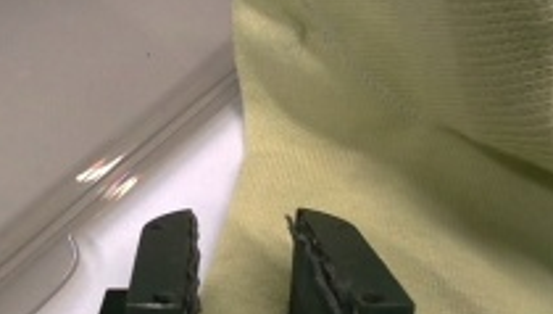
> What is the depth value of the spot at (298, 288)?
8.8 cm
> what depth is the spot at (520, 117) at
9.7 cm
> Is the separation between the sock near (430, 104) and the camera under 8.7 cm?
Nope
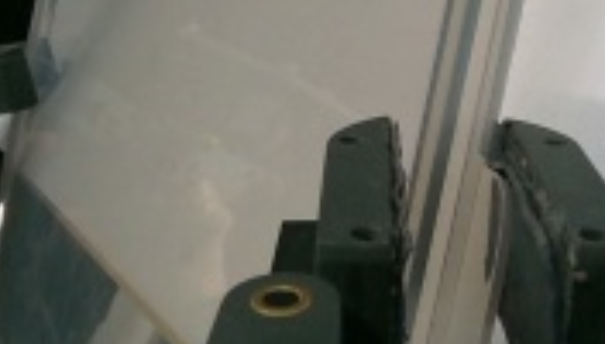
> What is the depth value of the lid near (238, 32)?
23.9 cm
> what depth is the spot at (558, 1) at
13.2 cm
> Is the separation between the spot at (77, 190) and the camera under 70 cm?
Yep
